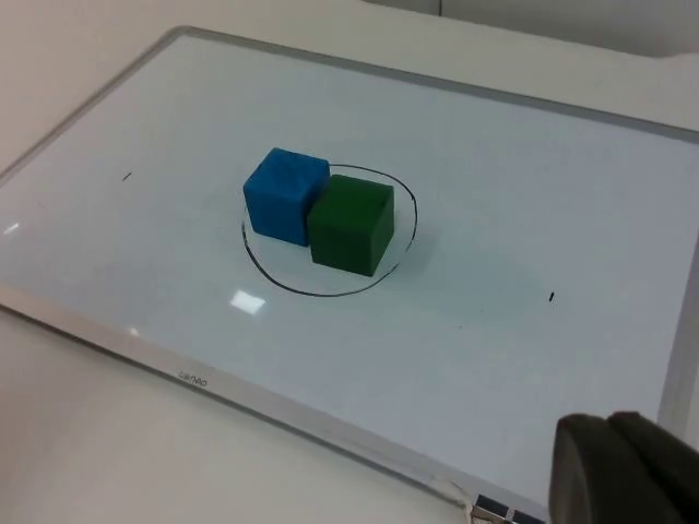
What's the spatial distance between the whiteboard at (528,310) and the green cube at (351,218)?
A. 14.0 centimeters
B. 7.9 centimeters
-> A
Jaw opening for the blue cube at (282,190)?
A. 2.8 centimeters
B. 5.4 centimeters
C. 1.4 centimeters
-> B
